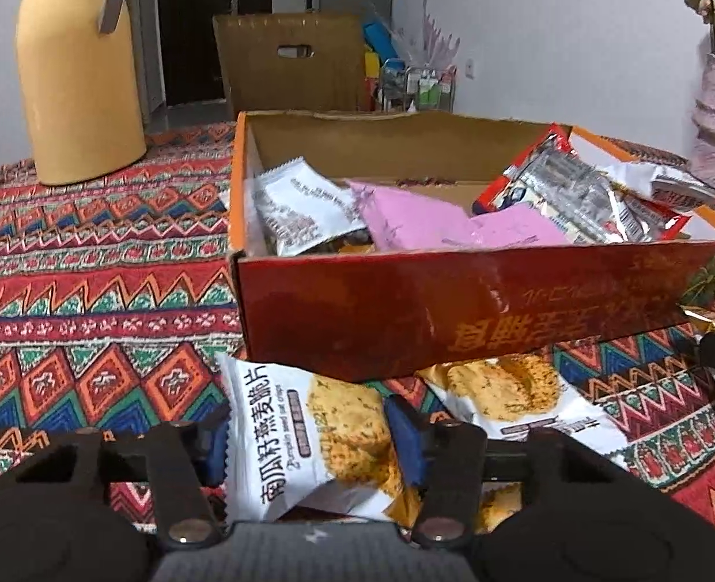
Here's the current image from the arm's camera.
Euclidean point (548,409)–point (233,280) (cm) ... 13.1
farthest of point (470,187) and point (85,267) ... point (470,187)
estimated depth of point (461,271) (cm) ... 15.8
straight-line distance point (461,271) to point (526,389) (cm) ... 5.9
spatial distance point (85,267) to point (227,288) (cm) ... 11.1
point (548,409) vs point (227,288) nearer camera ... point (548,409)
distance camera to point (233,280) (cm) ... 14.5
